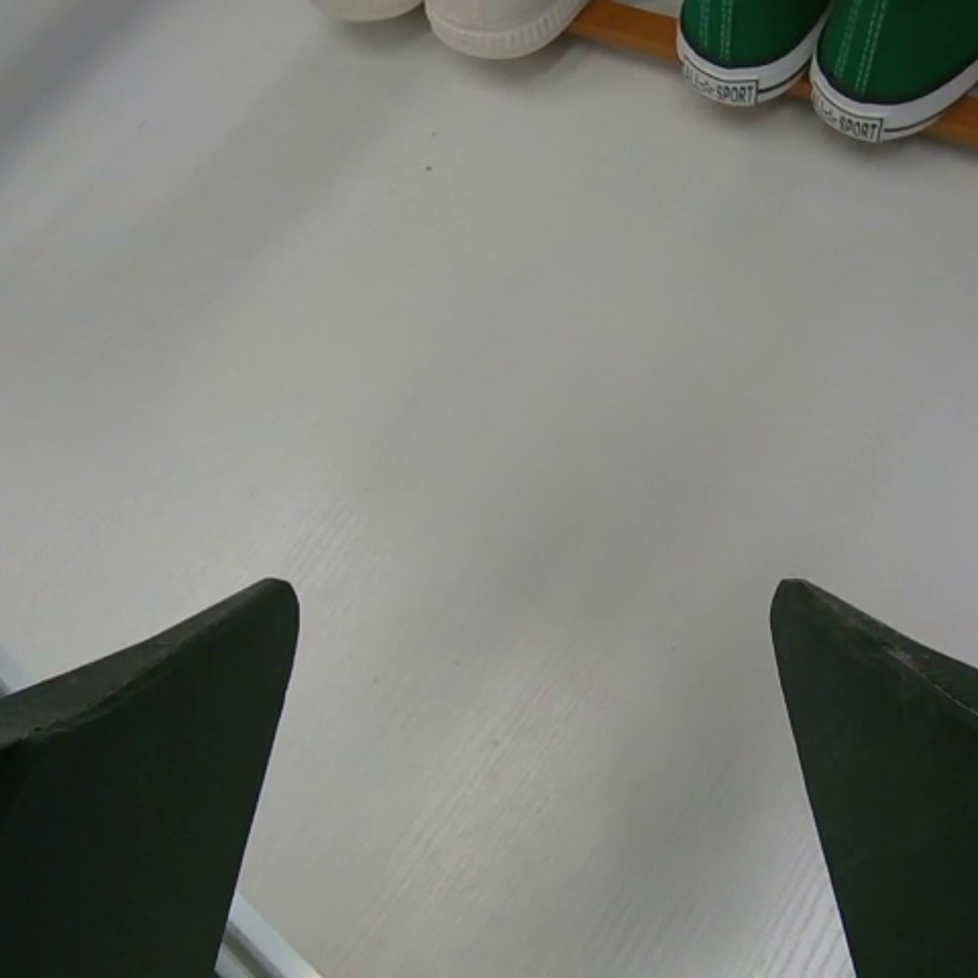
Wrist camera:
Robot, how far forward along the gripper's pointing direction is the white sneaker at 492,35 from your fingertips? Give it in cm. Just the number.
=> 36.3
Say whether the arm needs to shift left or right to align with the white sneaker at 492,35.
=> left
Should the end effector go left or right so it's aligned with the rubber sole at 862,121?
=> right
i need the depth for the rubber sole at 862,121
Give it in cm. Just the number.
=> 35.7
